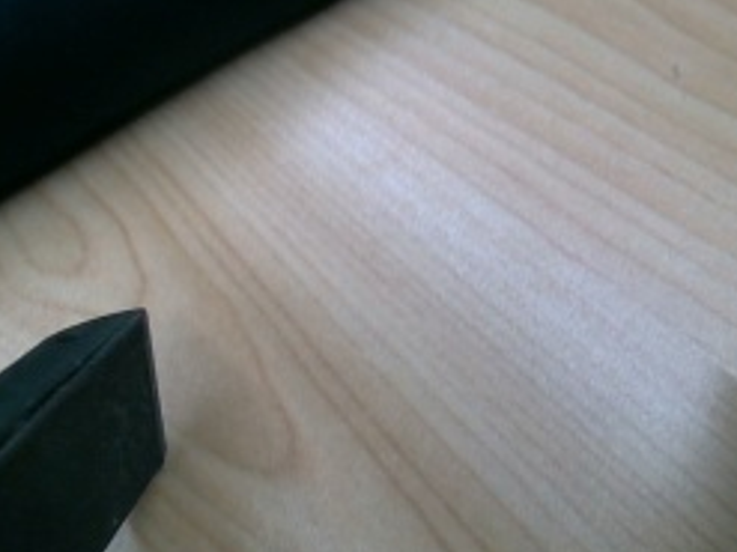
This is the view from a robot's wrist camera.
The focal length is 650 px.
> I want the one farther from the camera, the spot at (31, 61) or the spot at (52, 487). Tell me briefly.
I'd go with the spot at (31, 61).
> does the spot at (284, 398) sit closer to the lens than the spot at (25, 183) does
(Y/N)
Y
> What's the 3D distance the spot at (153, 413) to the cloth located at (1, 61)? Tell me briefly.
It's about 61 millimetres.
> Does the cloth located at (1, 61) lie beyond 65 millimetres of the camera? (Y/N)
Y
